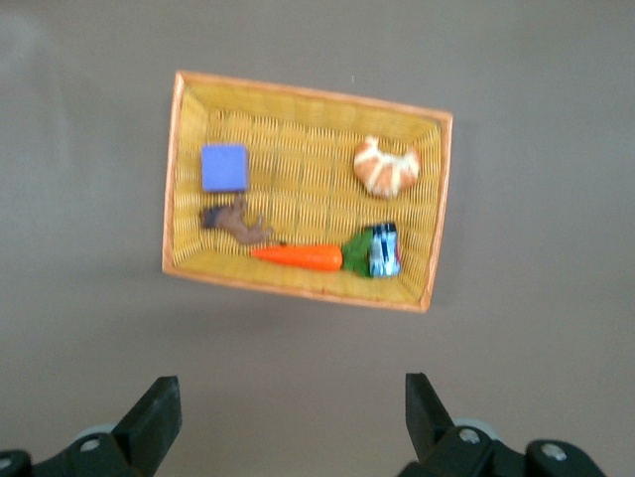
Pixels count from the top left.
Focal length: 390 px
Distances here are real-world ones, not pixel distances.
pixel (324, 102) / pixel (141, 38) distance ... 31 cm
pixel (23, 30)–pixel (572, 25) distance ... 85 cm
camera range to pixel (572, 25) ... 59 cm
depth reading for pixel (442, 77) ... 60 cm
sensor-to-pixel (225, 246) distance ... 61 cm
